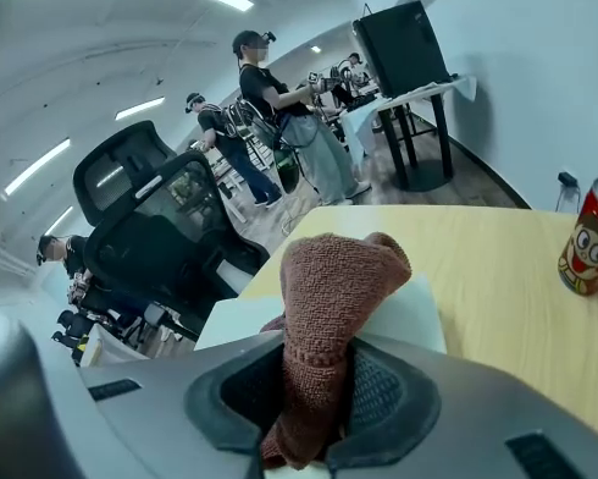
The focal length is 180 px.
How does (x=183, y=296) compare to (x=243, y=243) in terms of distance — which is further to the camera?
(x=243, y=243)

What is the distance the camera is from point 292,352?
76 millimetres

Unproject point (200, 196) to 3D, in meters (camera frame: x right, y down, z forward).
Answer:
(-0.362, -0.157, 0.630)

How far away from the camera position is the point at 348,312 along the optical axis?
0.240ft

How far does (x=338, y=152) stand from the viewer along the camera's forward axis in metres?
1.330

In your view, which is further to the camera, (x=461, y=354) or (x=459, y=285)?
(x=459, y=285)

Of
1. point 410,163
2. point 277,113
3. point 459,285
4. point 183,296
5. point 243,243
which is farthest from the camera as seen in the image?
point 410,163

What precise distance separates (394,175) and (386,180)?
0.103 meters

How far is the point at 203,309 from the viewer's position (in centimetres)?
64.7

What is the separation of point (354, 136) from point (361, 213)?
1074mm

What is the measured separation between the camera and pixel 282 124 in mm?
1138

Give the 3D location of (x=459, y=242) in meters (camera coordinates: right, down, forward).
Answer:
(0.180, 0.004, 0.162)

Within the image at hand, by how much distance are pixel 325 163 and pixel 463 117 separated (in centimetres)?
126.7

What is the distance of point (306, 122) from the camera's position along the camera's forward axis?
3.722 ft

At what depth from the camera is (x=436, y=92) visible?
2.149 ft

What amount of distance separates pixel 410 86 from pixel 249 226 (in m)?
2.335

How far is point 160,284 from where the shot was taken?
20.92 inches

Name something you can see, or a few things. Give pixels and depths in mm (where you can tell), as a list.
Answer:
- cloth (326, 290): 76 mm
- can (594, 238)
- board (411, 309): 102 mm
